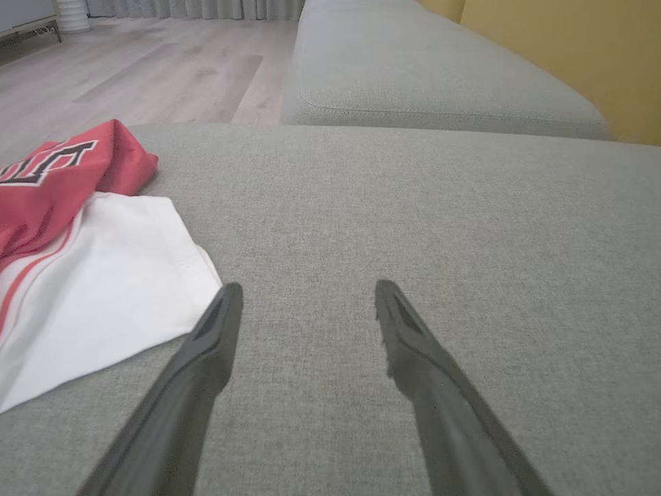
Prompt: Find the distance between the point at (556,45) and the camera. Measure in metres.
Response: approx. 0.792 metres

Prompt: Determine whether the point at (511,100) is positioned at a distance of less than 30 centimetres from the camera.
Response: nope

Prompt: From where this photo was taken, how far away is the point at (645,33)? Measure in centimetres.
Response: approx. 57.2 centimetres

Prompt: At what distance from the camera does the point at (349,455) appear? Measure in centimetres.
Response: approx. 12.7 centimetres

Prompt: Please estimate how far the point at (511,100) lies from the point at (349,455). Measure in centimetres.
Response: approx. 60.7 centimetres

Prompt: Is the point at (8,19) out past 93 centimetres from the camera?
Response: yep

